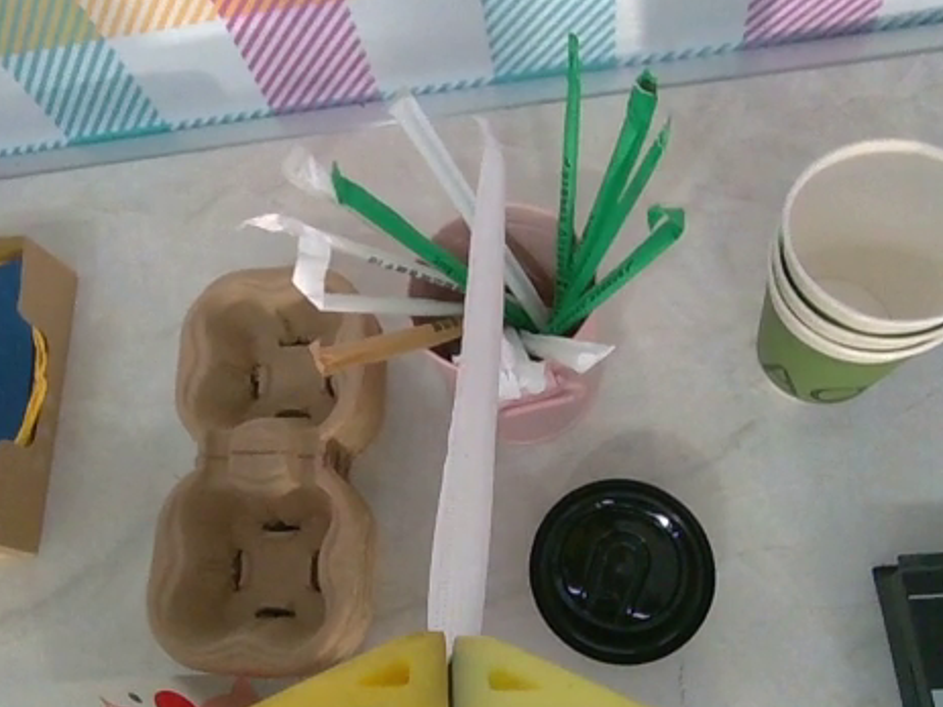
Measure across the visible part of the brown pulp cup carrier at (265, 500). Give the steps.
True size ≈ 21.5 cm
Edges: (254, 678), (281, 267)
Apparent size = √((281 - 254)² + (678 - 267)²) = 412 px
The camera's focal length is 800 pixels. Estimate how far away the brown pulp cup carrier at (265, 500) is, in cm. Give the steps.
Depth = focal length · true size / apparent size = 800 · 21.5 / 412 = 41.7 cm
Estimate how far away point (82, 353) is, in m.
0.560
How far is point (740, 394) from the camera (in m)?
0.461
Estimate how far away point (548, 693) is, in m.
0.075
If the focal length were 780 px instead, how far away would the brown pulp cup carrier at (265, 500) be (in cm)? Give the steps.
Depth = focal length · true size / apparent size = 780 · 21.5 / 412 = 40.7 cm
